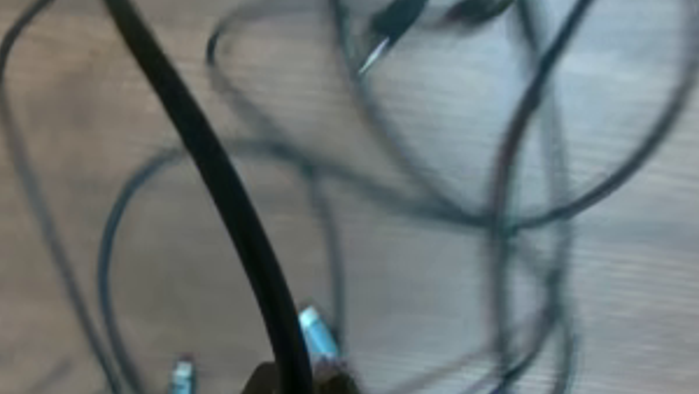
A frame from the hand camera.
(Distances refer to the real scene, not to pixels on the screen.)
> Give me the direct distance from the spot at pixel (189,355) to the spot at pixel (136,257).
They're about 5.2 centimeters apart.
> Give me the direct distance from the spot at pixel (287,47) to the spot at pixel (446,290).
They're about 13.1 centimeters apart.
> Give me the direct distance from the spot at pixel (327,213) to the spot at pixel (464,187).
They're about 6.3 centimeters apart.
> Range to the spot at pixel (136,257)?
It's 35.5 centimeters away.
